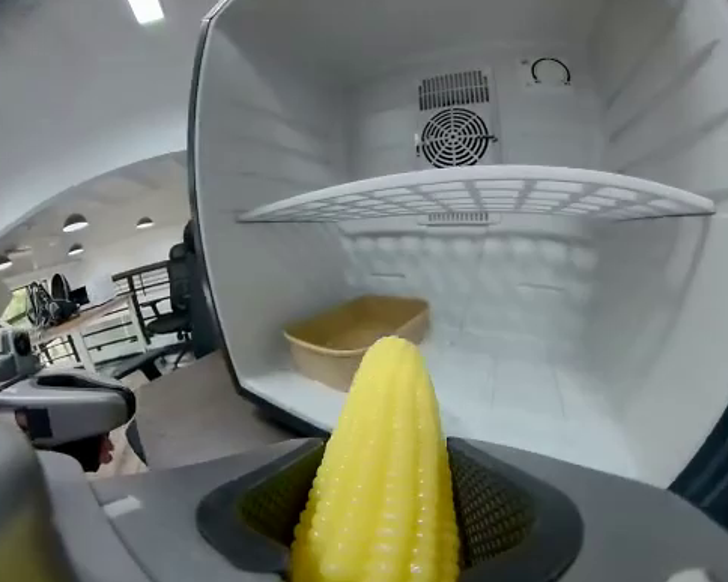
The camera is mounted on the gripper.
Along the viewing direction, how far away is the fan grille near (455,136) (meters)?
0.243
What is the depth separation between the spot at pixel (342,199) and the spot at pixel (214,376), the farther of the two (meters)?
0.175
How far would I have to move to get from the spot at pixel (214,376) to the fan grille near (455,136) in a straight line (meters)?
0.509
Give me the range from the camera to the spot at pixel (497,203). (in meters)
0.179
